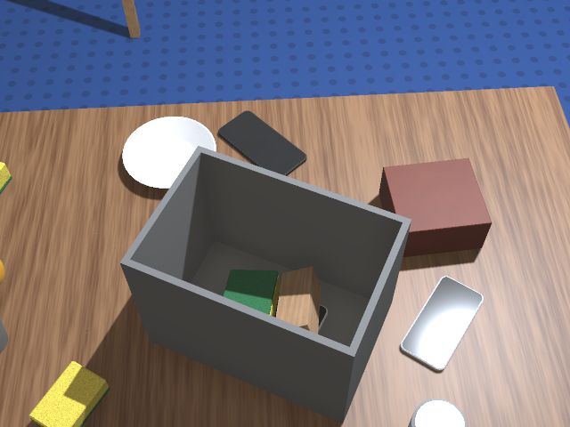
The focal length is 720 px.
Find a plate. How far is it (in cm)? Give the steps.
Position in the image: (164, 149)
Edges: (131, 175), (199, 122)
Apparent size = sqrt((199 - 131)^2 + (175 - 122)^2) = 86 px
True size: about 15.3 cm
Distance = focal length * true size / apparent size = 720 * 15.3 / 86 = 128.1 cm
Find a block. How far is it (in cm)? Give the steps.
Position in the image: (300, 299)
Edges: (279, 297), (320, 300)
Apparent size = sqrt((320 - 279)^2 + (300 - 297)^2) = 41 px
True size: about 5.9 cm
Distance = focal length * true size / apparent size = 720 * 5.9 / 41 = 103.6 cm
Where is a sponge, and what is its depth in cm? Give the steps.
Position in the image: (70, 398)
Edges: (52, 387), (88, 416)
Apparent size = sqrt((88 - 52)^2 + (416 - 387)^2) = 46 px
True size: about 6.4 cm
Distance = focal length * true size / apparent size = 720 * 6.4 / 46 = 100.2 cm
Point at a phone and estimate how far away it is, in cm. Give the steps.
Position in the image: (442, 323)
Edges: (420, 310), (463, 335)
Apparent size = sqrt((463 - 420)^2 + (335 - 310)^2) = 50 px
True size: about 7.0 cm
Distance = focal length * true size / apparent size = 720 * 7.0 / 50 = 100.8 cm
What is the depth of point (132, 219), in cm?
116.6
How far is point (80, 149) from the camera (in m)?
1.251
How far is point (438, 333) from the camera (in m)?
1.037
